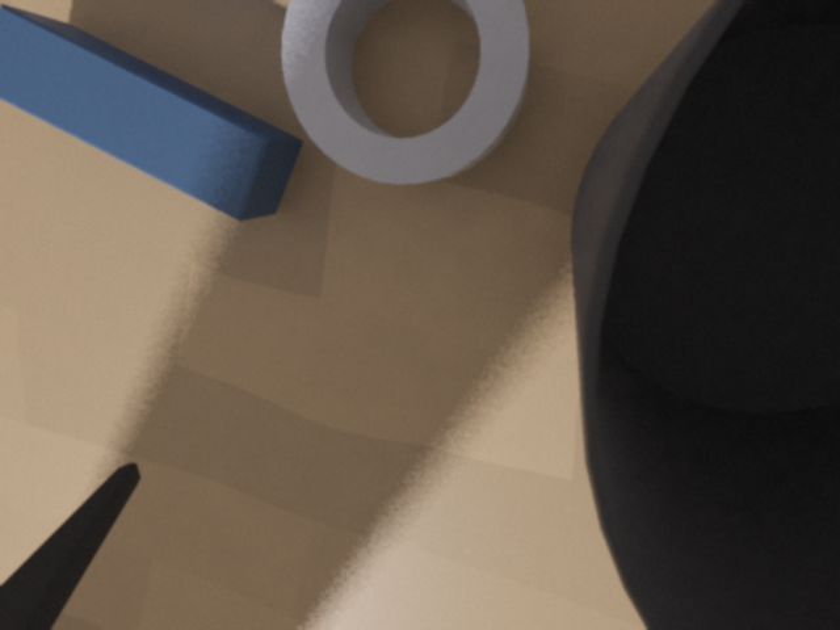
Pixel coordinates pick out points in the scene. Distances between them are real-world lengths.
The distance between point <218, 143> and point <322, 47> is 30 mm.
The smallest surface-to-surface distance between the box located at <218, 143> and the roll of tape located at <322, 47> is 7 mm.
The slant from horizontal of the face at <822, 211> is 0 degrees.
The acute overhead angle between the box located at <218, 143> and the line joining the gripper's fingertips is 25 degrees.
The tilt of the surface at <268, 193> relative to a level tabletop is 90 degrees.
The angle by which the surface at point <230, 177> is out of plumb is 90 degrees.
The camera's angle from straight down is 18 degrees.
